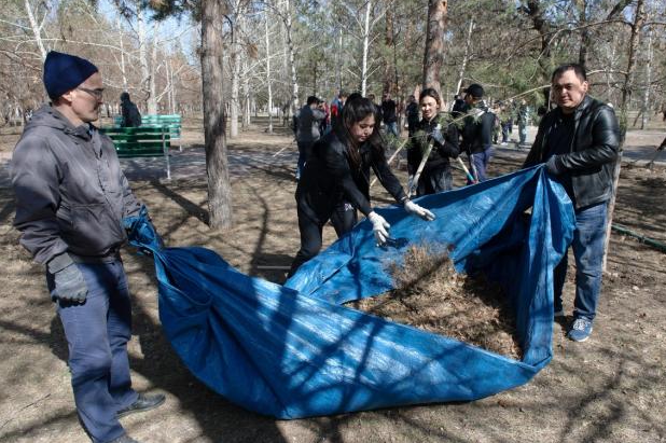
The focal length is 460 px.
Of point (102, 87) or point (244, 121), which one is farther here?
point (244, 121)

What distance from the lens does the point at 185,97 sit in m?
58.6

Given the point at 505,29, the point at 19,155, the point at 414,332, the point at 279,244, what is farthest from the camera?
the point at 505,29

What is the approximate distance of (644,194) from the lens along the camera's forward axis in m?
7.30

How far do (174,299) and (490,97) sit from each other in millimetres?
3953

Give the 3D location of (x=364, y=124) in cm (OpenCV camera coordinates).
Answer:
(19, -57, 268)

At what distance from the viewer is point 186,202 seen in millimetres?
6827

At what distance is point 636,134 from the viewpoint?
22377 millimetres

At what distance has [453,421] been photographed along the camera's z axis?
7.07 feet

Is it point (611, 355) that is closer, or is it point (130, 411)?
point (130, 411)

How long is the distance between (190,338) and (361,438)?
36.0 inches

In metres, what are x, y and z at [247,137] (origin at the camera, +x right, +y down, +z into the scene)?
(-3.92, -3.86, 21.18)

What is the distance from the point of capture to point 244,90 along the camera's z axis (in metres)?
30.6

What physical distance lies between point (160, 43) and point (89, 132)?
1996cm

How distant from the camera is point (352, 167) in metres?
2.81

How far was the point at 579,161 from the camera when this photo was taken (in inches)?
100

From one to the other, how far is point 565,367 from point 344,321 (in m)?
1.41

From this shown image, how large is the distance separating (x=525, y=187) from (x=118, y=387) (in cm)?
250

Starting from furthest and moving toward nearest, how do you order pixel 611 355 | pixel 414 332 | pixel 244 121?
pixel 244 121 → pixel 611 355 → pixel 414 332

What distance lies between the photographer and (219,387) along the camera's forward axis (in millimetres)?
2148

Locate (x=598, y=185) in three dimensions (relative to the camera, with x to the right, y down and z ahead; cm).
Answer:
(154, -21, 264)

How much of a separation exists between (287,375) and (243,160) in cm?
1054

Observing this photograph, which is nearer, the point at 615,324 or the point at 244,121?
the point at 615,324
